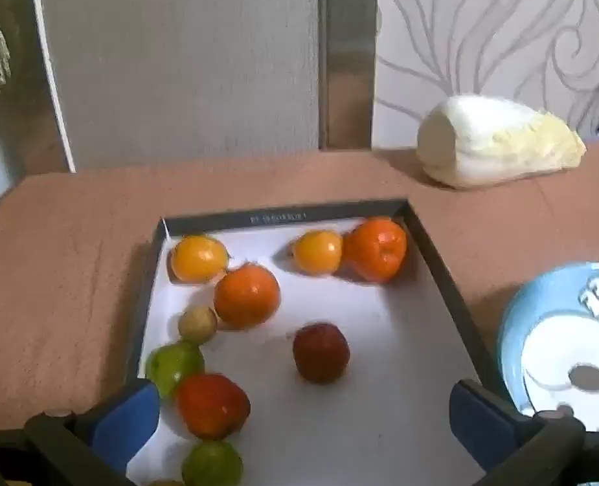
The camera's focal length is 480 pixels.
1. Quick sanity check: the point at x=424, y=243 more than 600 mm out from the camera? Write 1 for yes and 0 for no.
0
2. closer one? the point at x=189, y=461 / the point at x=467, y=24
the point at x=189, y=461
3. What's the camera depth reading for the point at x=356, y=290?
313 mm.
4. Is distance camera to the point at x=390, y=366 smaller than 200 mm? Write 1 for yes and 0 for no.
0
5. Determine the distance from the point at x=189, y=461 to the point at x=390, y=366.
~123 mm
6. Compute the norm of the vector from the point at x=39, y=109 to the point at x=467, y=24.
The distance is about 501 mm.
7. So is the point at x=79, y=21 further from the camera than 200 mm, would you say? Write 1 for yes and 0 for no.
1
